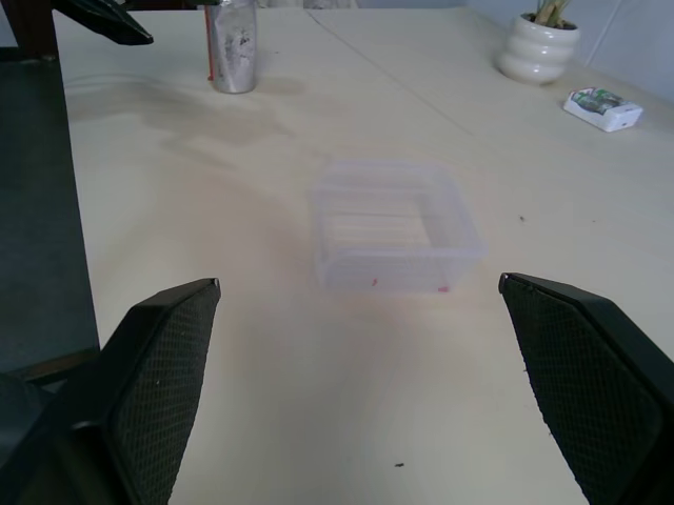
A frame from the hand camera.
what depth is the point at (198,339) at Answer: ~8.8 cm.
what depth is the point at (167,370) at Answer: ~7.1 cm.
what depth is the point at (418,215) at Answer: ~34.7 cm.
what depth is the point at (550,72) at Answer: ~61.0 cm.
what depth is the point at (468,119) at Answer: ~50.2 cm.
